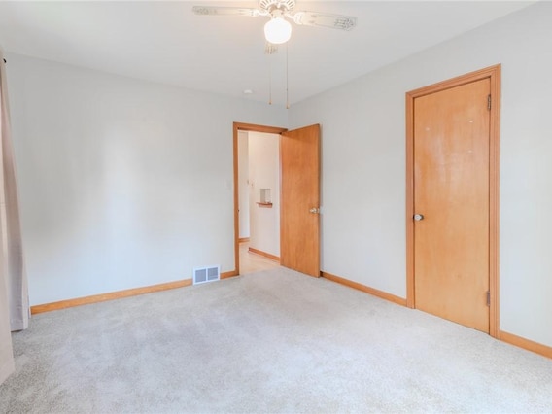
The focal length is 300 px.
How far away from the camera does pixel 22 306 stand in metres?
2.54

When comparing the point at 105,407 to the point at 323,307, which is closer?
the point at 105,407

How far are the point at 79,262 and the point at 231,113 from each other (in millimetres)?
2628

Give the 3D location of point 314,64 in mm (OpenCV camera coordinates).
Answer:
(404, -1506, 3148)

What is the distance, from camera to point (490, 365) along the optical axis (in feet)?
6.82

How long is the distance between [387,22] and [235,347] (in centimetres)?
283

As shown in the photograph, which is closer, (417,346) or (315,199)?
(417,346)

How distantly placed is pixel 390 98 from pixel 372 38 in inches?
30.2

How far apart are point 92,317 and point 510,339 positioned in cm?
367

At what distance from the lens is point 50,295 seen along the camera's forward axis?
3025 mm

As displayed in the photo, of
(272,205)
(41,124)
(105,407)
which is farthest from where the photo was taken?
(272,205)

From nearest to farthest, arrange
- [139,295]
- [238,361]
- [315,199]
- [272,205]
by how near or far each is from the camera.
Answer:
[238,361] → [139,295] → [315,199] → [272,205]

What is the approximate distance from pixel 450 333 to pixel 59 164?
405 centimetres

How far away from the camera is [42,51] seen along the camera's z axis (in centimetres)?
276

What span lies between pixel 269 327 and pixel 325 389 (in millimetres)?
896

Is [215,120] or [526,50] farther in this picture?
[215,120]

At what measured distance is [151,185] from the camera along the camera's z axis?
358 cm

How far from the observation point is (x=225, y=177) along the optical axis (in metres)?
4.15

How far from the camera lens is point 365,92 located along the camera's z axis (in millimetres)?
3460

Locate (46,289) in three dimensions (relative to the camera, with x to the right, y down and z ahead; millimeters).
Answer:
(-2353, 839, 3009)

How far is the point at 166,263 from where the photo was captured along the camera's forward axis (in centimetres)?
373

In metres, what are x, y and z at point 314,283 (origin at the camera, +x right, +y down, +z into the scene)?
(0.51, 1.01, 3.95)

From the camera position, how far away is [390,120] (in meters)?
3.22
